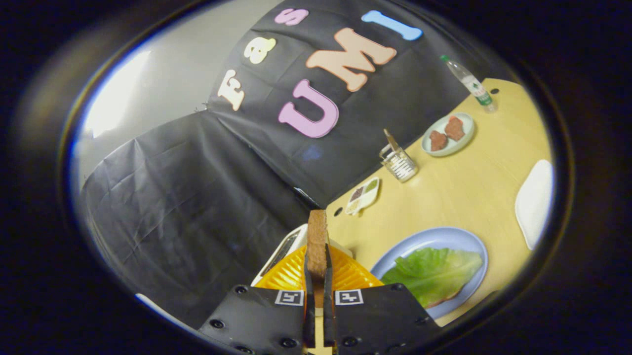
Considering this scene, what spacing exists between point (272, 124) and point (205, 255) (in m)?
0.907

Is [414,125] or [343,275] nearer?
[343,275]

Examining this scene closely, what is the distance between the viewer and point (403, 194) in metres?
0.421

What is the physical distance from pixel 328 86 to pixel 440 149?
60.6cm

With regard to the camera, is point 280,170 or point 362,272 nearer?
point 362,272

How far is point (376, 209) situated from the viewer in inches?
18.77

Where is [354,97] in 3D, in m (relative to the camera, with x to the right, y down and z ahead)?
(0.164, -0.471, 0.658)

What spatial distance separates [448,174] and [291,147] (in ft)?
2.748

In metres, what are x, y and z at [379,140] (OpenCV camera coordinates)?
(0.300, -0.250, 0.742)

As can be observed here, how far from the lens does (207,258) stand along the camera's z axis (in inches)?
19.91

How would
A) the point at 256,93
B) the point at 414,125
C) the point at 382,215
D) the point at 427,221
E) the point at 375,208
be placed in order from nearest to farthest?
the point at 427,221 → the point at 382,215 → the point at 375,208 → the point at 414,125 → the point at 256,93

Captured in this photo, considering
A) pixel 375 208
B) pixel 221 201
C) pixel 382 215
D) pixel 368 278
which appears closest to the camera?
pixel 368 278

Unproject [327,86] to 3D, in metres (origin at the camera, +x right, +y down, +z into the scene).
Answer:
(0.038, -0.551, 0.657)

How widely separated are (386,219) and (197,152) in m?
1.041

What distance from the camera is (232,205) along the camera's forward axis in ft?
2.373

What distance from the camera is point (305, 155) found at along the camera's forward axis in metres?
0.940

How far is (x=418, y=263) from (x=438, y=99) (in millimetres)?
770

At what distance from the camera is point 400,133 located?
26.78 inches

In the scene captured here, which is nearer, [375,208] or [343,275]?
[343,275]

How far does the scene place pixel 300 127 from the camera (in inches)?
34.20

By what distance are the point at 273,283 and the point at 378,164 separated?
2.727 feet

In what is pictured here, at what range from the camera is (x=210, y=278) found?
0.452 meters

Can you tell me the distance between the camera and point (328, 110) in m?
0.749
